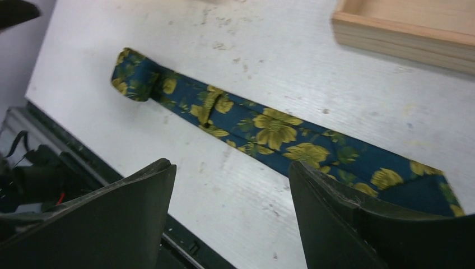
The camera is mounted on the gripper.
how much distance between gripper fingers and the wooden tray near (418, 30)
roughly 16.3 cm

